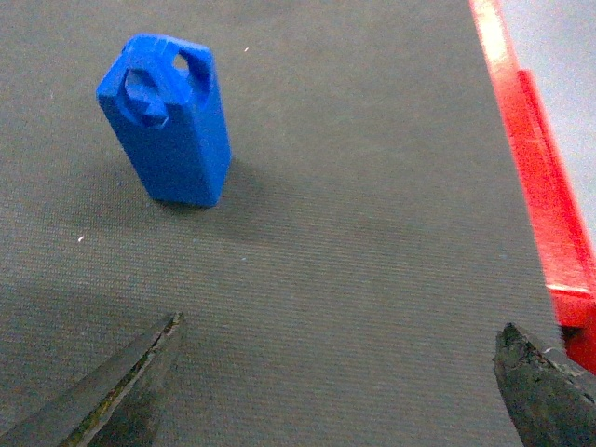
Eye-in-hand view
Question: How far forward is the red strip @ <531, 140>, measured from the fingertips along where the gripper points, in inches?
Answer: 8.8 inches

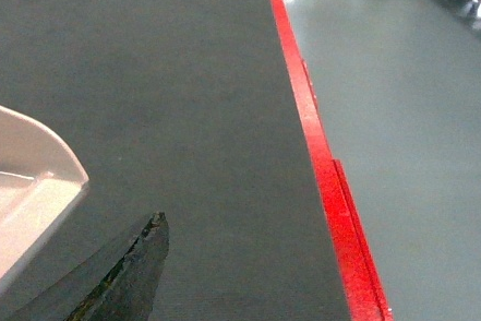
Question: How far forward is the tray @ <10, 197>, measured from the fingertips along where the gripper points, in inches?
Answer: 3.7 inches

